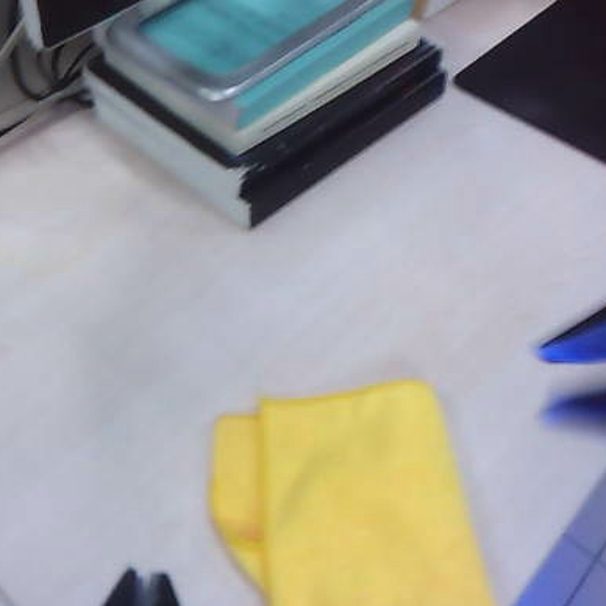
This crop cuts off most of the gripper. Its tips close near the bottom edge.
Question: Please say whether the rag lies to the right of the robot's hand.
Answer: Yes

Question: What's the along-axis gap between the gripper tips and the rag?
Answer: 251 millimetres

